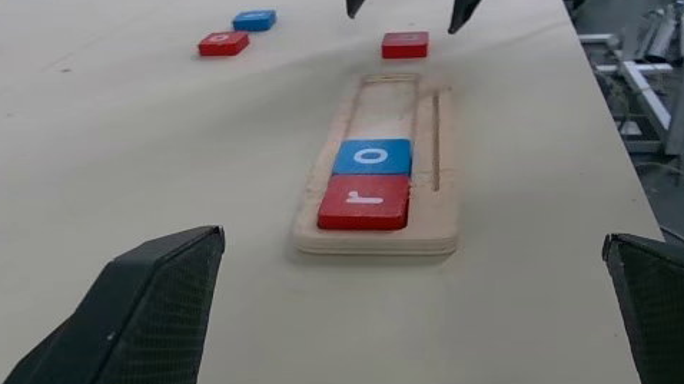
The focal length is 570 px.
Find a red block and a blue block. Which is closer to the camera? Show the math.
Red block: at (359, 202), depth ≈ 20.9 cm
Blue block: at (362, 156), depth ≈ 23.7 cm
Comparison: 20.9 < 23.7
Closer: red block
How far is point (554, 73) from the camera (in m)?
0.324
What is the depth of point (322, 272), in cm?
19.5
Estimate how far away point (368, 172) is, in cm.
22.7
